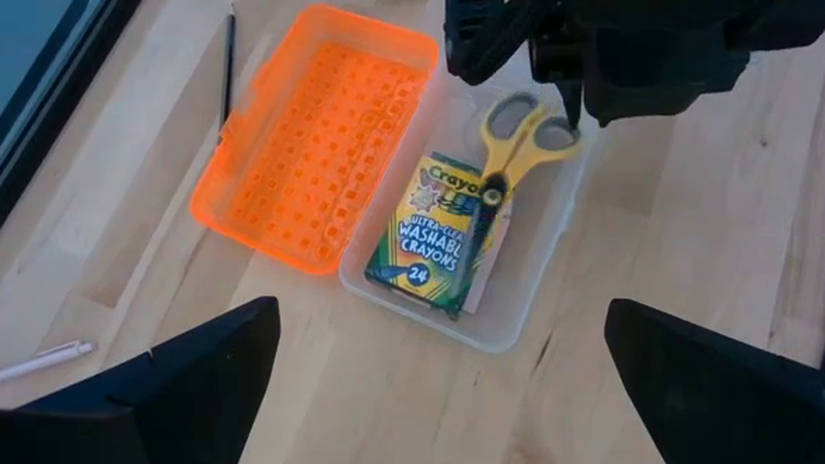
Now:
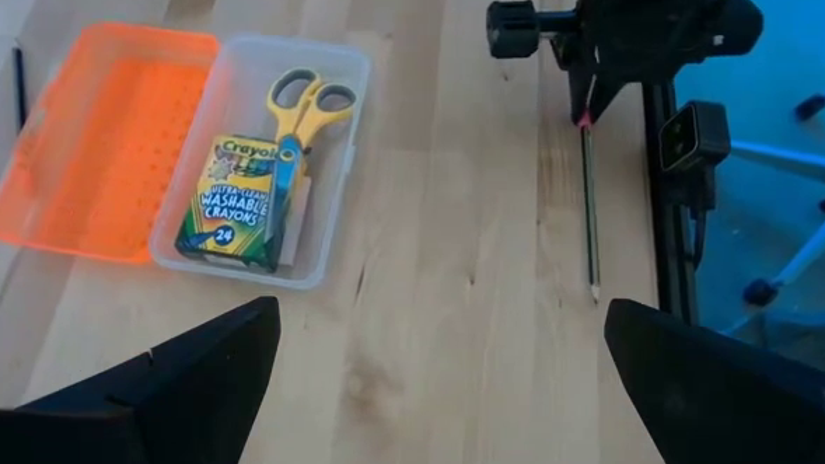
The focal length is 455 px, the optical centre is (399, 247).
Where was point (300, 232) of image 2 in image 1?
[487, 278]
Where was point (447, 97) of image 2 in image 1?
[684, 154]
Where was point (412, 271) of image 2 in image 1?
[605, 354]
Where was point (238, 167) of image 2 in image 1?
[443, 200]
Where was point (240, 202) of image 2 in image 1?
[440, 241]
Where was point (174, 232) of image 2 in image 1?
[366, 256]
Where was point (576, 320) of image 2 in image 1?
out of view
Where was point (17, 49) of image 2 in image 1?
[231, 16]
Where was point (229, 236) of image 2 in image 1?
[423, 276]
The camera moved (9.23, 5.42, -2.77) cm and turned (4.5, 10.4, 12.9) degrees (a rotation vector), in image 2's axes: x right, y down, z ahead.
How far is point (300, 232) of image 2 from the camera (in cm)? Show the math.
Same point in image 1: (487, 278)
Lens distortion: small
Without the rotation = (487, 278) rotated by (-4.5, -10.4, -12.9) degrees = (413, 302)
Parallax in x = 413 - 300 = 113 px
Pixels from centre = 413 - 399 = 14 px
Depth = (focal length × move right - pixels from centre × move ahead) / parallax = (455 × 9.23 - 14 × (-2.77)) / 113 = (4199.65 - (-38.78)) / 113 = 4238.43 / 113 = 37.5 cm
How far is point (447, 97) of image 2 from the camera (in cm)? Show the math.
Same point in image 1: (684, 154)
Lens distortion: small
Without the rotation = (684, 154) rotated by (-4.5, -10.4, -12.9) degrees = (556, 150)
Parallax in x = 556 - 447 = 109 px
Pixels from centre = 556 - 399 = 157 px
Depth = (focal length × move right - pixels from centre × move ahead) / parallax = (455 × 9.23 - 157 × (-2.77)) / 109 = (4199.65 - (-434.89)) / 109 = 4634.54 / 109 = 42.5 cm
